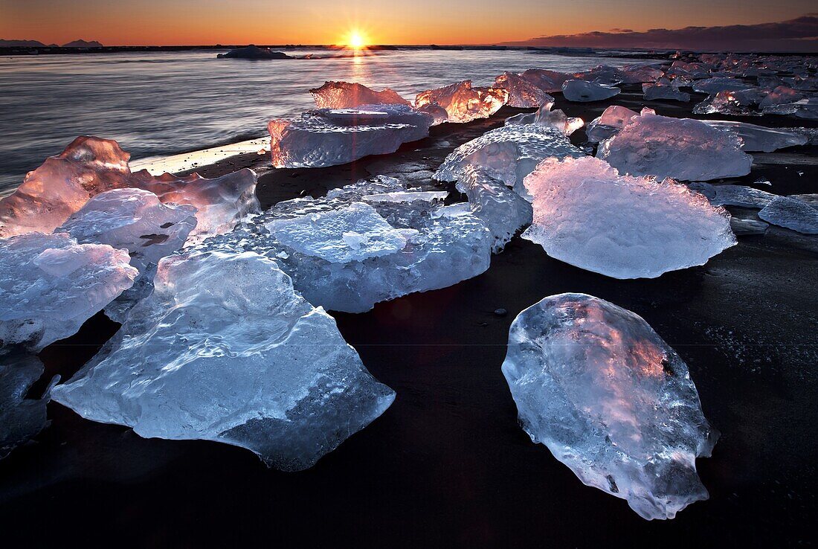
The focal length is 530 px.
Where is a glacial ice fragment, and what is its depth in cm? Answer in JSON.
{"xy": [229, 366], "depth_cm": 103.3}
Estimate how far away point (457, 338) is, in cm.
133.5
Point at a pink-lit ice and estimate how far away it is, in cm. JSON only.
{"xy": [608, 402], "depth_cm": 97.4}
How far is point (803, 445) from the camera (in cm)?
99.2
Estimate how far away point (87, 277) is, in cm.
137.0
